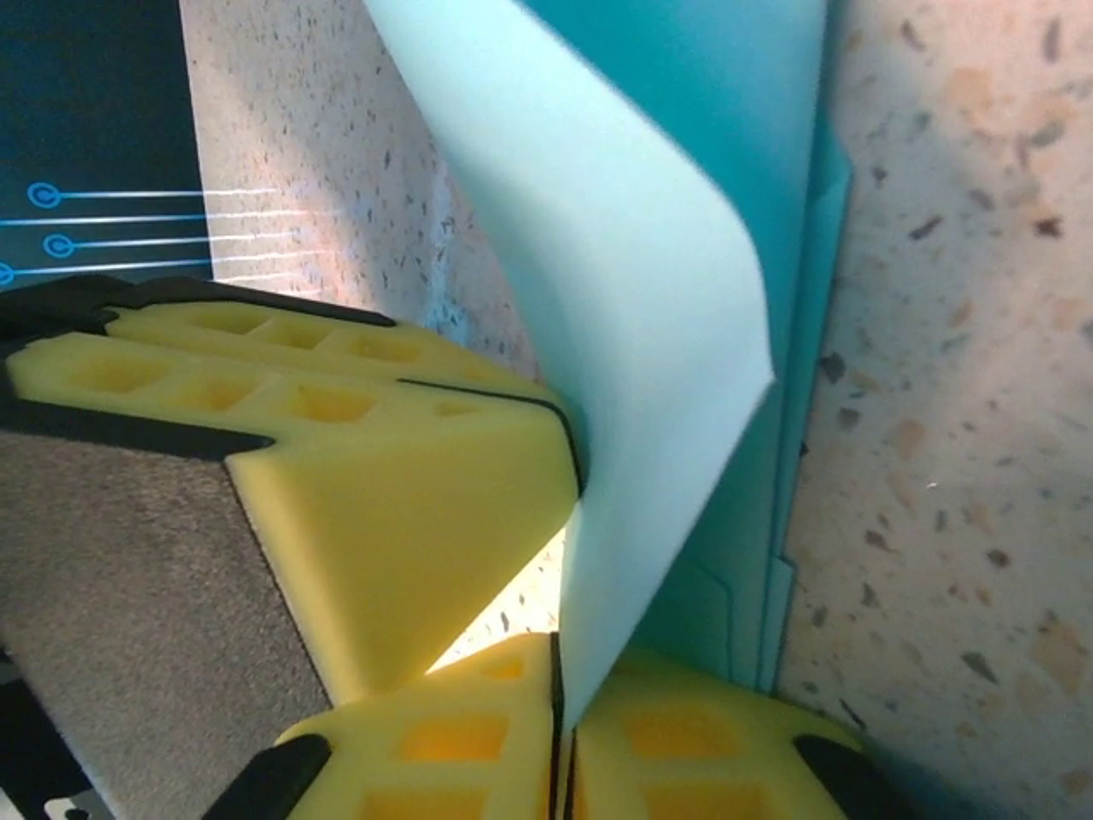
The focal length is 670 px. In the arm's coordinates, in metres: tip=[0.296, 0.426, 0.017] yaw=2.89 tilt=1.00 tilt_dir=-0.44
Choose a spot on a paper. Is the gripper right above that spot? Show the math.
Paper: pixel (627, 257)
Where the gripper would land: (558, 665)
Offset right in the picture ≈ 0.011 m
Offset up in the picture ≈ 0.057 m
Picture right, in the arm's axes = (cos(yaw), sin(yaw)) = (cos(2.89), sin(2.89)) = (-0.969, 0.249)
Picture up, in the arm's axes = (-sin(yaw), cos(yaw)) = (-0.249, -0.969)
Move = offset right · picture right + offset up · picture up = 0.011 · (-0.969, 0.249) + 0.057 · (-0.249, -0.969) = (-0.025, -0.052) m
New position = tip + move = (0.296, 0.426) + (-0.025, -0.052) = (0.271, 0.374) m
Length of the move = √((-0.025)² + (-0.052)²) = 0.058 m
Lined up (within 0.02 m)? 0.058 ≥ 0.02, so no
